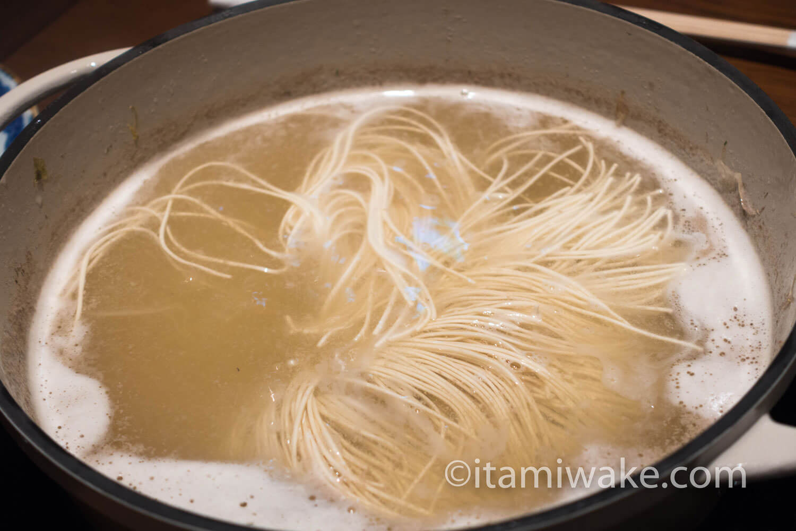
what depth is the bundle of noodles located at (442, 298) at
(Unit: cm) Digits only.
31.4

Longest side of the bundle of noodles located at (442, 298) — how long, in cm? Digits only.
18.0

